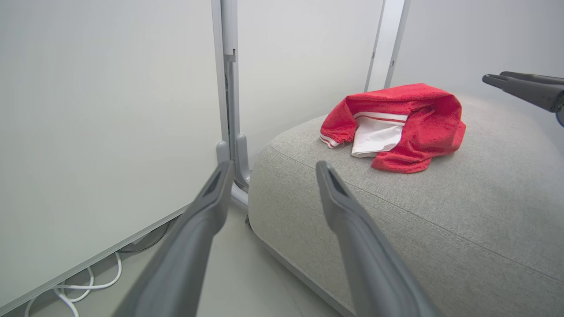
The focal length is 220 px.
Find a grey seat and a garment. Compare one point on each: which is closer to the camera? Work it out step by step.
Grey seat: pixel (467, 215), depth ≈ 25.6 cm
Garment: pixel (400, 121), depth ≈ 32.6 cm
Compare the depths: 25.6 < 32.6
Answer: grey seat
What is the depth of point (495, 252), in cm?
22.5
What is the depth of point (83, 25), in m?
0.343
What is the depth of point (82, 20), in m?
0.340
